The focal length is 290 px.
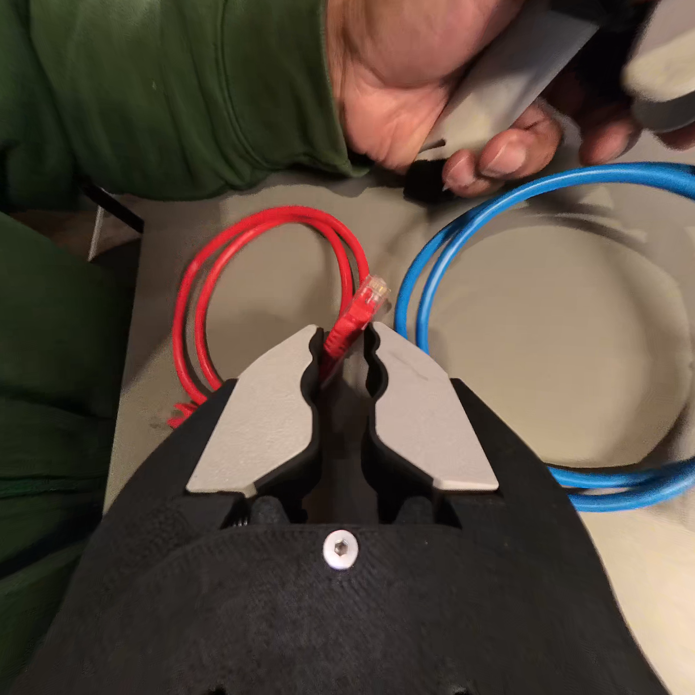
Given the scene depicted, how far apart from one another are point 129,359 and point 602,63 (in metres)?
0.302

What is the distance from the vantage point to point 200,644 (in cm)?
4.0

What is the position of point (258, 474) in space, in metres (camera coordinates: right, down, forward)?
(-0.020, 0.029, 0.066)

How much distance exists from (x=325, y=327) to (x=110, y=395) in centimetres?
16.6

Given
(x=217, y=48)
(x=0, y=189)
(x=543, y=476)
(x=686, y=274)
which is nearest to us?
(x=543, y=476)

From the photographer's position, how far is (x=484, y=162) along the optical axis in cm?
12.4

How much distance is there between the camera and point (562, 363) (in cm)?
13.4

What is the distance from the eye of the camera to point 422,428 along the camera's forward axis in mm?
77

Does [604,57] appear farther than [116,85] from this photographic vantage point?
No

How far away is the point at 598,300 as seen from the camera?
0.136 meters

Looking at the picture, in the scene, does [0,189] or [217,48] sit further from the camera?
[0,189]

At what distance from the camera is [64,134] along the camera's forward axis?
8.14 inches

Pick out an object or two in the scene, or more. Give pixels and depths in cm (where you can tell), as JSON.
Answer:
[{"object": "grey table", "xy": [545, 338], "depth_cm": 13.9}, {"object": "green sleeve", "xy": [169, 86], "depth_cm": 16.9}, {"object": "red cord", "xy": [202, 301]}]

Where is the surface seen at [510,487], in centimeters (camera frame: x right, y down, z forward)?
(3.5, 3.0, 6.3)

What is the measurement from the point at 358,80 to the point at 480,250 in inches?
3.95

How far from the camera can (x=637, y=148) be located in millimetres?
149

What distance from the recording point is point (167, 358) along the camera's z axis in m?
0.200

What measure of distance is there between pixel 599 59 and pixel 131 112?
24.7 centimetres
